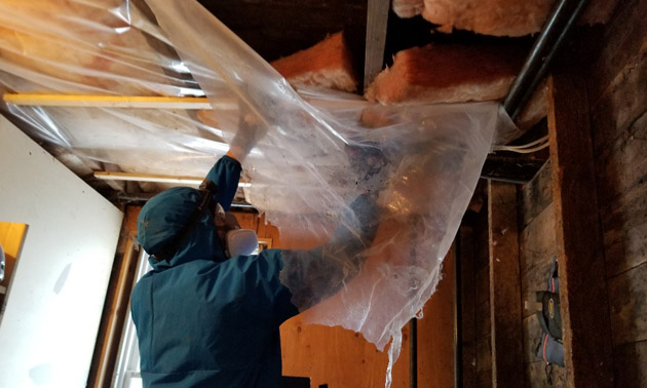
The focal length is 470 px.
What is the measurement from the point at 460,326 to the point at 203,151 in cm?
126

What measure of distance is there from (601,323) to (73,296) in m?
2.06

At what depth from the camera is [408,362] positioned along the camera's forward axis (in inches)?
89.1

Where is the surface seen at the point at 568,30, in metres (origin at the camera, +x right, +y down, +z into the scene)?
(0.45, -0.30, 0.86)

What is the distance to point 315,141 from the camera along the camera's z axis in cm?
115

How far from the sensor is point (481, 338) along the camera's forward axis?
6.07ft

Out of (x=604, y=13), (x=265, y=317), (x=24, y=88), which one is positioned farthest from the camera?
(x=24, y=88)

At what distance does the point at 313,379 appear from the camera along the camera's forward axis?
2.24m

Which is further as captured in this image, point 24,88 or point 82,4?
point 24,88

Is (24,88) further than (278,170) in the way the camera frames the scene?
Yes

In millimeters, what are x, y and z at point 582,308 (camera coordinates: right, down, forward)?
(459, 203, 832)

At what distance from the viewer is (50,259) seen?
76.0 inches

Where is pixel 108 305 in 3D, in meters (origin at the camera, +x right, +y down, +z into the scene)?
(-1.10, 0.57, 2.40)

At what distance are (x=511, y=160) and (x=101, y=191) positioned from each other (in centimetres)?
203

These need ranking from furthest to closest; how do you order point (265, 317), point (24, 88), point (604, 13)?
point (24, 88), point (265, 317), point (604, 13)

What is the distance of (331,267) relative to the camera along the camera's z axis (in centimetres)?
108

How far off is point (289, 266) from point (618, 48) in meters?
0.78

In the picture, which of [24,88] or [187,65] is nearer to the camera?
[187,65]

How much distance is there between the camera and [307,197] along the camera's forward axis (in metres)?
1.18

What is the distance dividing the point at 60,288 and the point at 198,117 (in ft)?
3.43

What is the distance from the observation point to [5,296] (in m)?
1.70

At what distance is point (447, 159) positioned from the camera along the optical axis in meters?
1.14

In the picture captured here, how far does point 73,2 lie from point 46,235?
1105 millimetres
